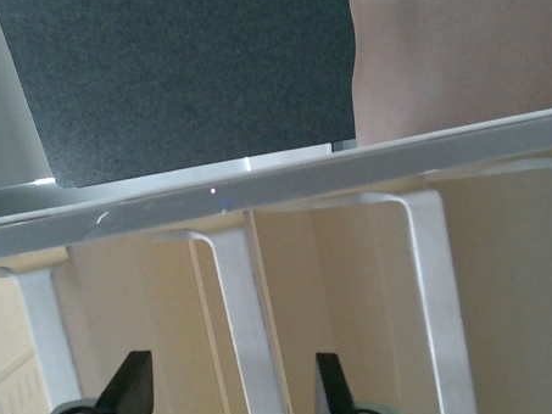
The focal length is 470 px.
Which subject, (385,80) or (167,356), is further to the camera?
(385,80)

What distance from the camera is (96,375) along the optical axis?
16.9 centimetres

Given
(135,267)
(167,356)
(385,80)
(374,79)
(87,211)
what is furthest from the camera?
(374,79)

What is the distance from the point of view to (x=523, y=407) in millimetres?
250

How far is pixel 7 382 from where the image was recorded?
22.7cm

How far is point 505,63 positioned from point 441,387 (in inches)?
7.12

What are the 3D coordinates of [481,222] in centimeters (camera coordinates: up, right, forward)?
(-0.8, 10.4, 24.2)

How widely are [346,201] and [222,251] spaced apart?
4.9cm

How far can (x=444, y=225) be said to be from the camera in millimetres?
159

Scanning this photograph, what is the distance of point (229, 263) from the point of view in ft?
0.51

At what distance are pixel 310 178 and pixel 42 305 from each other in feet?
0.32

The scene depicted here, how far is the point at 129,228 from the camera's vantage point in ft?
0.49

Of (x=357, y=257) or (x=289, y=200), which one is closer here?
(x=289, y=200)

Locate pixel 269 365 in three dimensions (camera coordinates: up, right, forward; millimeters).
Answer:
(-54, -2, 159)

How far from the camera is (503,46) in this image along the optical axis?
25.6cm

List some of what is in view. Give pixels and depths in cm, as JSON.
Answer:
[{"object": "white handle bar", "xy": [258, 384], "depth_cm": 16.0}]

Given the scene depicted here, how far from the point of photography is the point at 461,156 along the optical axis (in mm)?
155

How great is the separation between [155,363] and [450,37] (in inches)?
10.71
